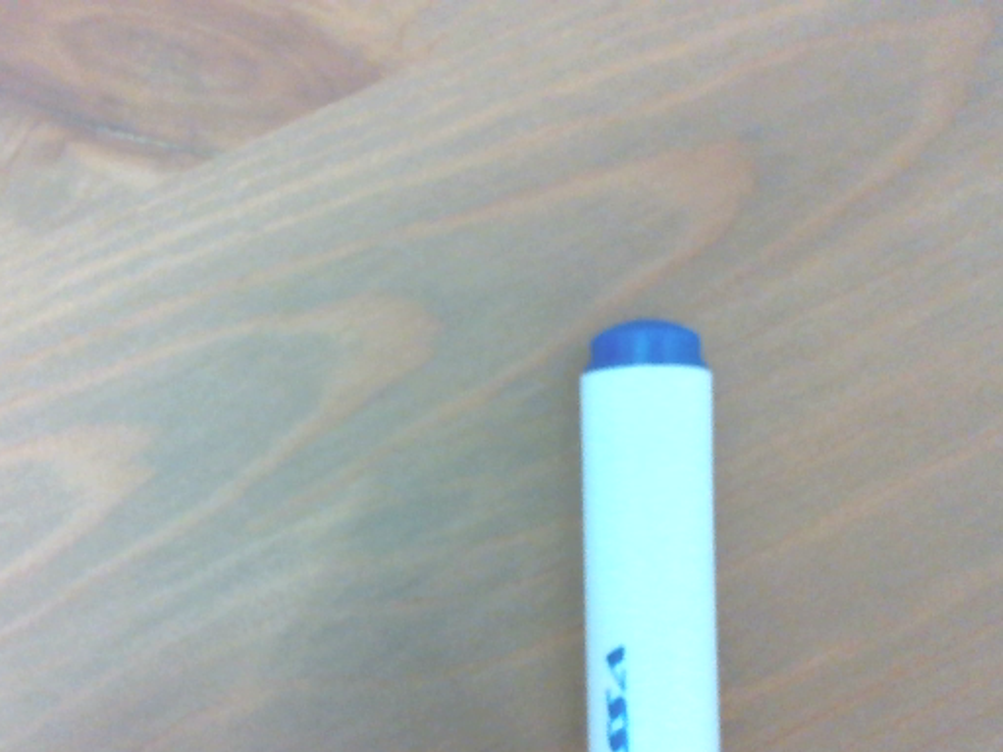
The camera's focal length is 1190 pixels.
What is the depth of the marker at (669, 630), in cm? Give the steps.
Real size ~ 1.4 cm
Edges: (586, 632), (718, 629)
Size in pixels = sqrt((718 - 586)**2 + (632 - 629)**2) = 132 px
Depth = focal length * real size / size in pixels = 1190 * 1.4 / 132 = 12.6 cm
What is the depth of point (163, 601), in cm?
14.6
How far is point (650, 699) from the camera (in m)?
0.128
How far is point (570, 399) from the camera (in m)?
0.150
